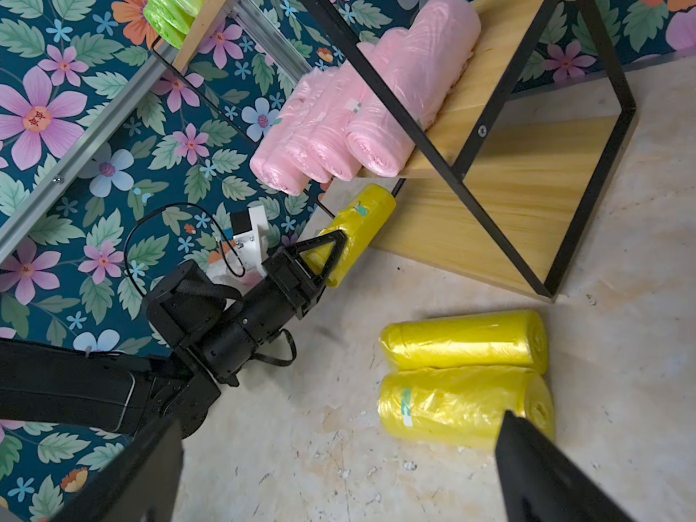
**Question:** If the shelved yellow roll at (362,219) and the pink roll at (426,67) swapped places, would the shelved yellow roll at (362,219) end up farther from the camera than it is now?
**Answer:** No.

**Question:** If a depth map placed the pink roll at (426,67) at the distance where the shelved yellow roll at (362,219) really is, would the mapped distance for the pink roll at (426,67) be too low or too high?
**Answer:** Too high.

